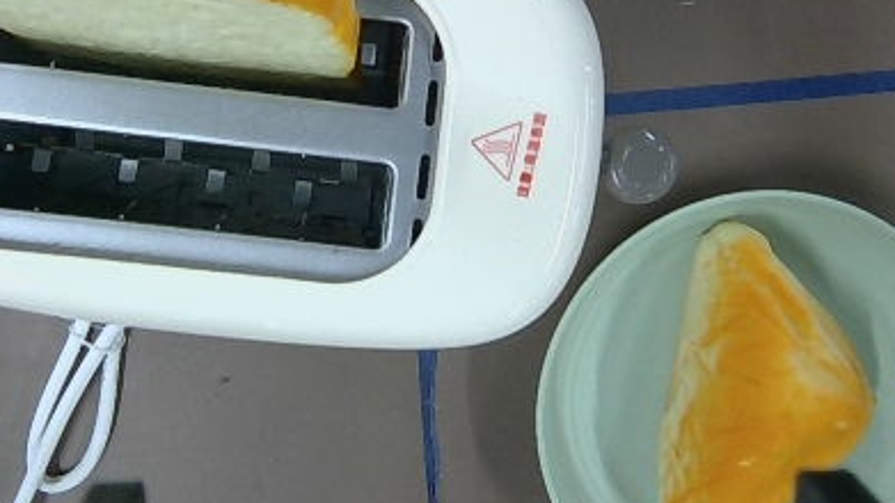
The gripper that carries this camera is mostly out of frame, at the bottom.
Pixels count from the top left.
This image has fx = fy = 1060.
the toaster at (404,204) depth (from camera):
315 mm
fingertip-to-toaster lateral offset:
left: 7 mm
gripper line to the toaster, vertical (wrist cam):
up: 14 mm
